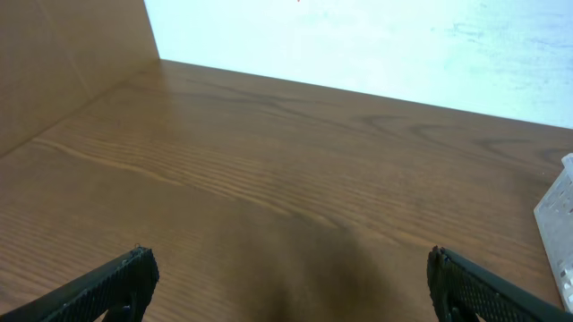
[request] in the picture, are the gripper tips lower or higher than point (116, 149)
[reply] lower
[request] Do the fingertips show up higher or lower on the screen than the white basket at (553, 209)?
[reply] lower
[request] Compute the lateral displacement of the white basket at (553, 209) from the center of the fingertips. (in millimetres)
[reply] right 315
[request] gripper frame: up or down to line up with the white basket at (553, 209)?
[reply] down
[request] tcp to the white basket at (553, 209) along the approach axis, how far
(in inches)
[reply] 8.3
